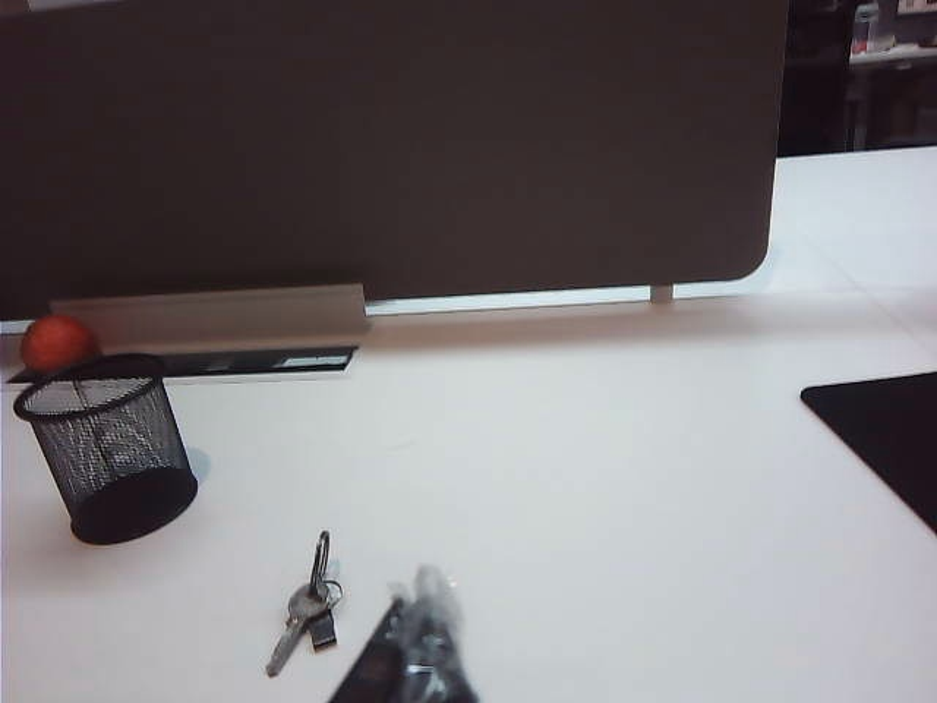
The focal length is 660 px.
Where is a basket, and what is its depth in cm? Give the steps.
Position in the image: (110, 447)
Edges: (76, 365), (155, 530)
Apparent size = √((155 − 76)² + (530 − 365)²) = 183 px
Real size ≈ 12.9 cm
Distance = focal length × real size / apparent size = 660 × 12.9 / 183 = 46.5 cm
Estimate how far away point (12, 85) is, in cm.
67.8
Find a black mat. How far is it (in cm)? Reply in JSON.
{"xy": [880, 431], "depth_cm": 46.9}
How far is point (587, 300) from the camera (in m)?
0.757
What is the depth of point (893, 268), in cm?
75.7
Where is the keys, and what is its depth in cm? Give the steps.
Position in the image: (306, 601)
Edges: (289, 600), (333, 616)
Apparent size = √((333 − 289)² + (616 − 600)²) = 47 px
Real size ≈ 2.7 cm
Distance = focal length × real size / apparent size = 660 × 2.7 / 47 = 37.9 cm
